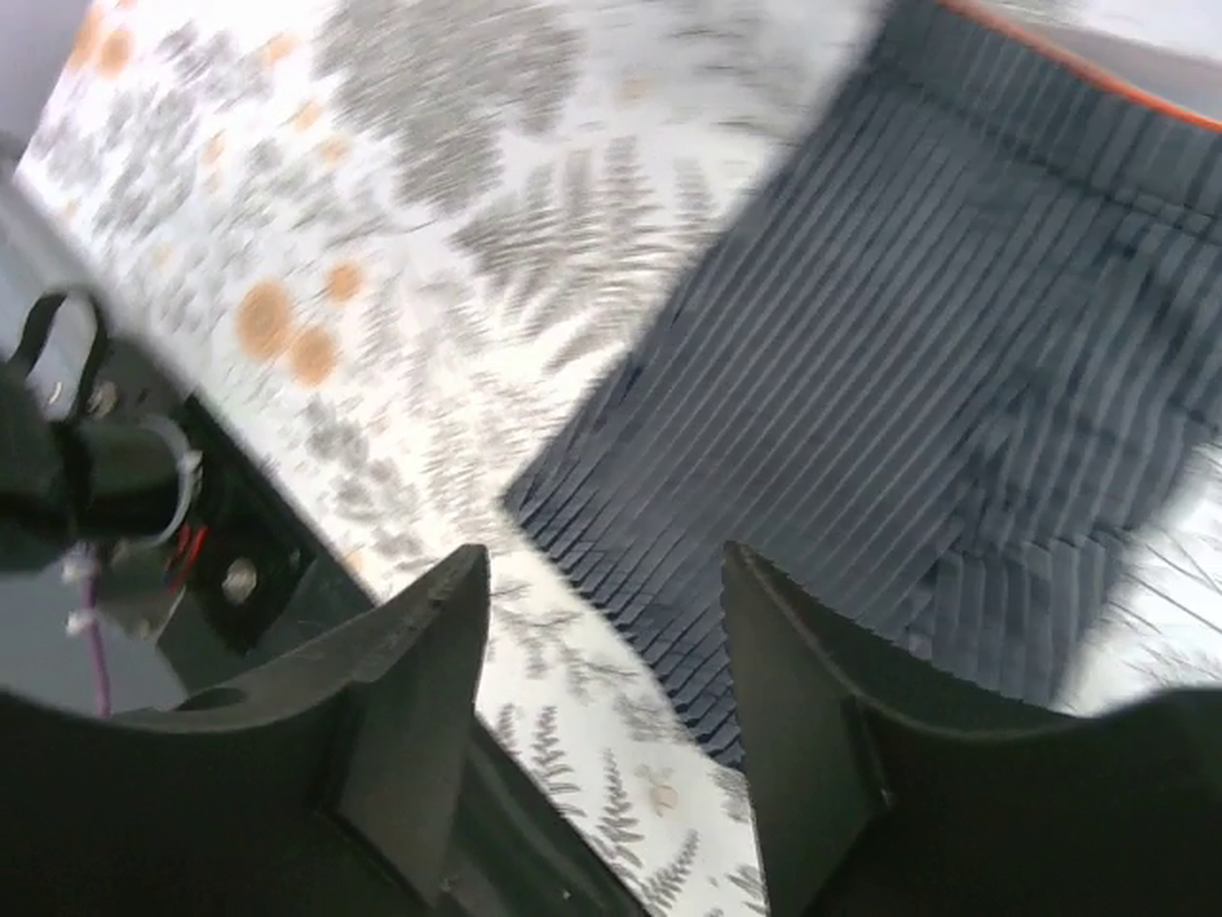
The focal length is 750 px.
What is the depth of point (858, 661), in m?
0.088
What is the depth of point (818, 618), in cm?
10.3
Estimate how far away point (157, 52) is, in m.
0.430
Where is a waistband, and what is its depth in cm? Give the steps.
Position in the image: (1054, 106)
Endpoints: (1029, 160), (1080, 59)
Apparent span = sqrt((1080 - 1029)**2 + (160 - 59)**2) = 113 px
True span ~ 3.5 cm
Distance from the camera = focal length * true span / apparent span = 750 * 3.5 / 113 = 23.2 cm
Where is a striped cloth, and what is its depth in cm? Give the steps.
Position in the image: (930, 381)
Endpoints: (684, 716), (1165, 107)
Apparent span = sqrt((1165 - 684)**2 + (716 - 107)**2) = 776 px
True span ~ 25.0 cm
Distance from the camera = focal length * true span / apparent span = 750 * 25.0 / 776 = 24.2 cm
